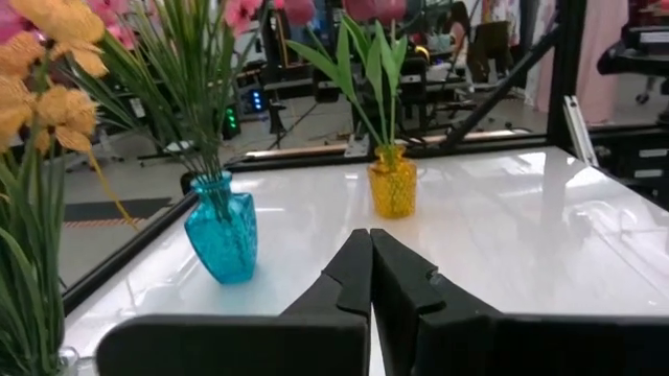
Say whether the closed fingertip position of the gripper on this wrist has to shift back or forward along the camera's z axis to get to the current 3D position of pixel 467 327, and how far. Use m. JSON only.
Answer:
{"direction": "back", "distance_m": 0.068}

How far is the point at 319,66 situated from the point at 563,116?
52.7 centimetres

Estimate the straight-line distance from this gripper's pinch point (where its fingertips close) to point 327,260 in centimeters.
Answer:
33.2

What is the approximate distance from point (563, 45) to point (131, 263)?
32.69 inches

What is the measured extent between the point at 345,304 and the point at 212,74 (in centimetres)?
31.5

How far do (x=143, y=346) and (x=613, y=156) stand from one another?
0.890 m

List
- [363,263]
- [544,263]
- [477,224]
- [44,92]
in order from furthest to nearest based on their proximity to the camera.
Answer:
[477,224], [544,263], [44,92], [363,263]

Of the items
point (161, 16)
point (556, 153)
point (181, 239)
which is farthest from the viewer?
point (556, 153)

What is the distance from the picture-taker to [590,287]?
32.7 cm

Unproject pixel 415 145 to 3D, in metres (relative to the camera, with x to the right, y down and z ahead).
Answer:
(0.179, -0.105, 0.775)

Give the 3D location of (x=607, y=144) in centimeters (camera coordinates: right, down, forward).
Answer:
(55.7, -9.6, 68.9)

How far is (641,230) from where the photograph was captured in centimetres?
39.8

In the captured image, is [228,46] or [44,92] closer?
[44,92]

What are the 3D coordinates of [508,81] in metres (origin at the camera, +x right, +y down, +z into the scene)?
(0.341, -0.218, 0.670)

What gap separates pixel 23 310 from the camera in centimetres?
16.1

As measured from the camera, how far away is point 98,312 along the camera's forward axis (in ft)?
1.284

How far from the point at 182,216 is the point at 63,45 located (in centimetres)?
53.7

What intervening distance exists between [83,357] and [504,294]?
420mm

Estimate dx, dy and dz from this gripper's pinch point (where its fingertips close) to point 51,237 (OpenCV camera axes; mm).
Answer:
(-149, 3, 54)

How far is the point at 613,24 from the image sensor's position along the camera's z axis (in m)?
2.948

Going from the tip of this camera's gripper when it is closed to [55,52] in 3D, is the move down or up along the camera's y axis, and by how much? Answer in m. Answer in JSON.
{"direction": "up", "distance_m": 0.073}

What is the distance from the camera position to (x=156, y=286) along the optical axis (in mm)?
427

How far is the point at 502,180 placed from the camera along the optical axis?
58.6 centimetres

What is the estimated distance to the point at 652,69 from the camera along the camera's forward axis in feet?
2.208

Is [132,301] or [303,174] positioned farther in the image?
[303,174]

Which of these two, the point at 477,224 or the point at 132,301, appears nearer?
the point at 132,301

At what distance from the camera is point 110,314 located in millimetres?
385
